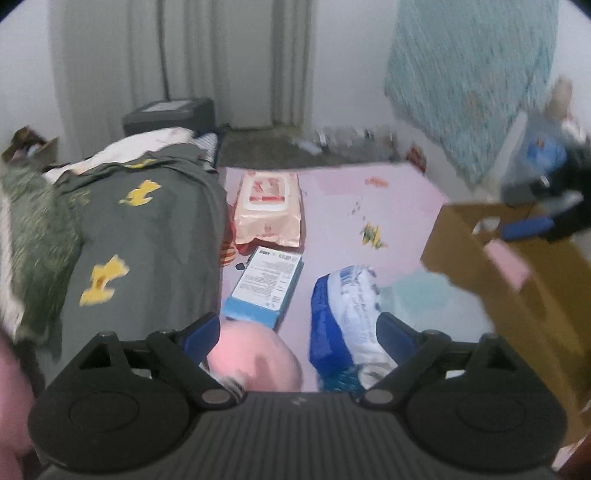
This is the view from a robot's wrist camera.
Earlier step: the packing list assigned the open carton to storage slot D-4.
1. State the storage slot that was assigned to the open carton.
Slot D-4
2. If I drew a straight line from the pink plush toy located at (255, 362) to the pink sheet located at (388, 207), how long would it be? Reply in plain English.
Roughly 42.4 cm.
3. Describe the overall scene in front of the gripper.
Two dark gripper fingers reach over a cluttered surface holding assorted packages and a rounded pink object. Dark fabric with yellow shapes lies to the left and an open carton stands to the right. Pale curtains and a wall with a hanging textile are in the background.
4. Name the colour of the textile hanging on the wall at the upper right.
The hanging textile is light blue-teal.
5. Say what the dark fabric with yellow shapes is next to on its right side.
A pale pink surface holding packages
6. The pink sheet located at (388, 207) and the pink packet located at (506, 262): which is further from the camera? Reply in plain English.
That would be the pink sheet.
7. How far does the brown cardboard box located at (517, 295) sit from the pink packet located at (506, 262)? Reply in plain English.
Best guess: 18.9 cm.
